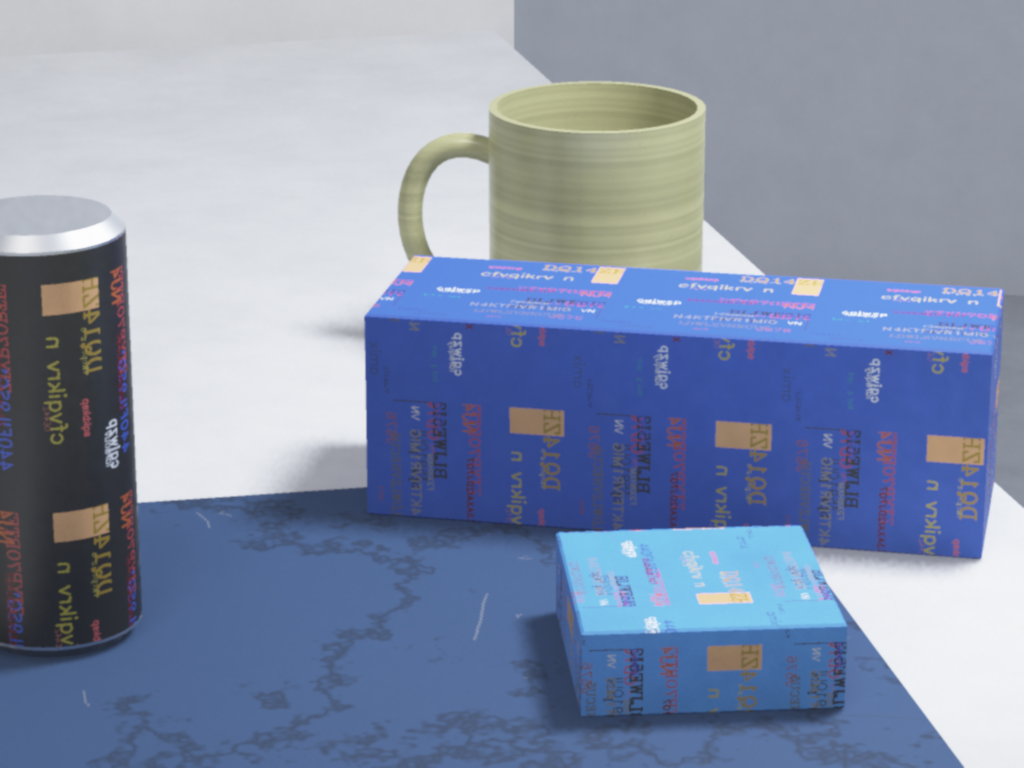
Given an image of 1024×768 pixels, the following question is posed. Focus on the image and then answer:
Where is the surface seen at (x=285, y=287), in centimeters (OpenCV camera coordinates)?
(-9.6, -4.1, 132.0)

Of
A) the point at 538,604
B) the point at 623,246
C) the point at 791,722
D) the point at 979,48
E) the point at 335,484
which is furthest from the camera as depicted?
the point at 979,48

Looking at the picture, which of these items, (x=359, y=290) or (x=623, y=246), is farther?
(x=359, y=290)

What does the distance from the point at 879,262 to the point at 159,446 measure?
2759mm

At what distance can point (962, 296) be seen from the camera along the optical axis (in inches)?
41.83

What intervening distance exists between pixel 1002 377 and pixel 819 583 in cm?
261.5

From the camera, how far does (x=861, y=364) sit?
1.015 metres

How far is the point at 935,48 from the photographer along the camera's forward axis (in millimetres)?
3729

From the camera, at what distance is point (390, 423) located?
1.055 meters

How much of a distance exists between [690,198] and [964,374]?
210 millimetres

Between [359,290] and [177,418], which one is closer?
[177,418]

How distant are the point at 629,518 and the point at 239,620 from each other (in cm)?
14.5

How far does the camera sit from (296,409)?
3.844 feet

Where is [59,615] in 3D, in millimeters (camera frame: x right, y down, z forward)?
(-137, 70, 946)

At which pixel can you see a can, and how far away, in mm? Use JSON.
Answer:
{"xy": [66, 429], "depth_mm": 928}

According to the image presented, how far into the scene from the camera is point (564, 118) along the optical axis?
124.3cm

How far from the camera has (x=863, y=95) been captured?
3.763 meters

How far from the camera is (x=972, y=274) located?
3810 millimetres
